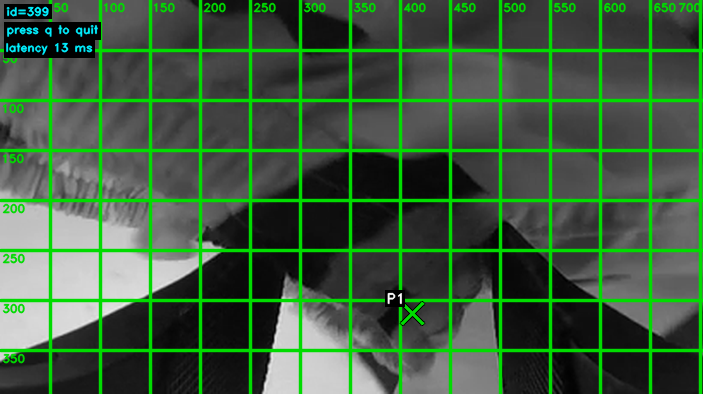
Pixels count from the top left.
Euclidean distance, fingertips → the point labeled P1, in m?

~0.019 meters.

